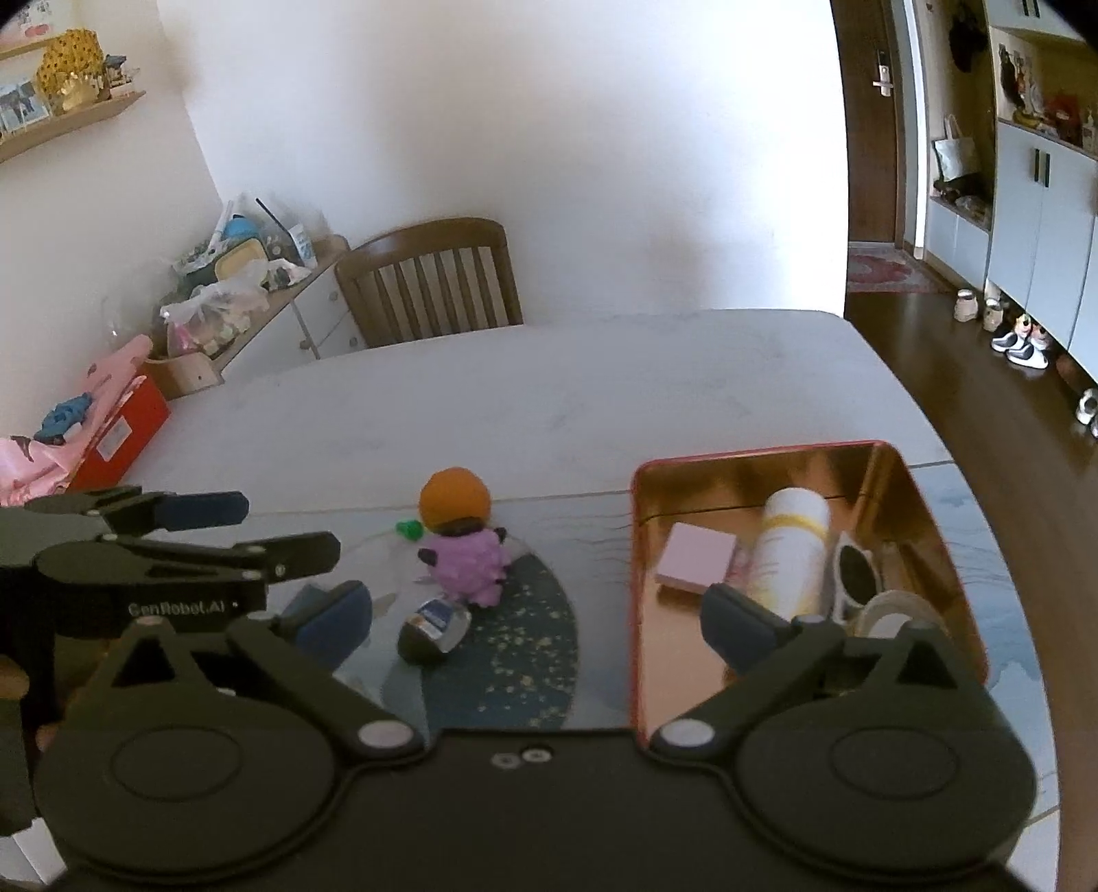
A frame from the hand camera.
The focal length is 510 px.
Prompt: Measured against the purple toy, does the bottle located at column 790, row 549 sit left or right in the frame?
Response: right

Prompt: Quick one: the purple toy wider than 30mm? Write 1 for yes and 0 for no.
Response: 1

